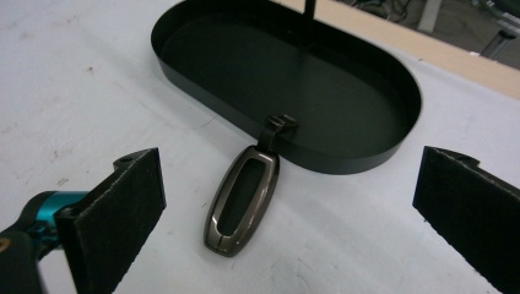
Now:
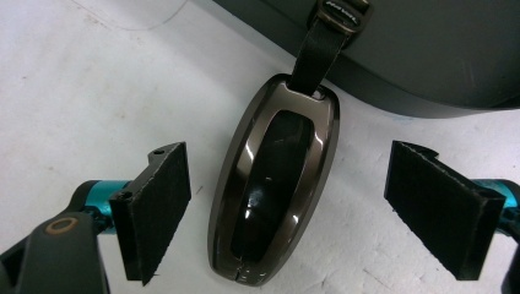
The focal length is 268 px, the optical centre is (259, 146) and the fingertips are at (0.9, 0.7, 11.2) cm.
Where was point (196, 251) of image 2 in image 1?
[195, 241]
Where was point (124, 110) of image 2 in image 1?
[172, 163]
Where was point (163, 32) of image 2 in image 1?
[200, 130]
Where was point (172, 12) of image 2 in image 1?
[206, 122]
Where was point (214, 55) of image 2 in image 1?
[222, 141]
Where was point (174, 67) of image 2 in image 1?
[202, 145]
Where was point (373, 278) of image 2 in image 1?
[303, 265]
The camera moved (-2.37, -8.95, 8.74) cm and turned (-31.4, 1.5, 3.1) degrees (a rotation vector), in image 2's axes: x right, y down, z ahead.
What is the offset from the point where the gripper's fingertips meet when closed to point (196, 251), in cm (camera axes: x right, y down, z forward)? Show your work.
In image 1: (195, 241)
Lens distortion: small
With the camera's turn undone = (195, 241) rotated by (31.4, -1.5, -3.1) degrees = (191, 93)
Shift in y = 93 − 251 = -158 px
Pixels from centre = 93 − 146 = -53 px
Depth = (focal length × move down − pixels from centre × move ahead) ÷ shift = (268 × (-8.95) − (-53) × 8.74) ÷ (-158) = (-2398.6 − (-463.22)) ÷ (-158) = -1935.38 ÷ (-158) = 12.2 cm
Right of the camera = (x − centre x) × depth ÷ focal length = (196 − 259) × 12.2 ÷ 268 = -2.9 cm
Down from the camera = (y − centre y) × depth ÷ focal length = (251 − 146) × 12.2 ÷ 268 = 4.8 cm
From the fingertips = (right, down, depth) − fingertips = (-2.9, 4.8, 12.2) − (0.9, 0.7, 11.2) = (-3.8, 4.1, 1.0) cm
If I closed now, would that point be between the fingertips? no
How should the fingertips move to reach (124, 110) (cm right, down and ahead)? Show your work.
In image 1: (172, 163)
Lens distortion: small
With the camera's turn undone = (172, 163) rotated by (31.4, -1.5, -3.1) degrees = (150, 10)
Shift in y = 10 − 110 = -100 px
Pixels from centre = 10 − 146 = -136 px
Depth = (focal length × move down − pixels from centre × move ahead) ÷ shift = (268 × (-8.95) − (-136) × 8.74) ÷ (-100) = (-2398.6 − (-1188.64)) ÷ (-100) = -1209.96 ÷ (-100) = 12.1 cm
Right of the camera = (x − centre x) × depth ÷ focal length = (124 − 259) × 12.1 ÷ 268 = -6.1 cm
Down from the camera = (y − centre y) × depth ÷ focal length = (110 − 146) × 12.1 ÷ 268 = -1.6 cm
From the fingertips = (right, down, depth) − fingertips = (-6.1, -1.6, 12.1) − (0.9, 0.7, 11.2) = (-7.0, -2.3, 0.9) cm
If I closed now, would that point be between the fingertips? no
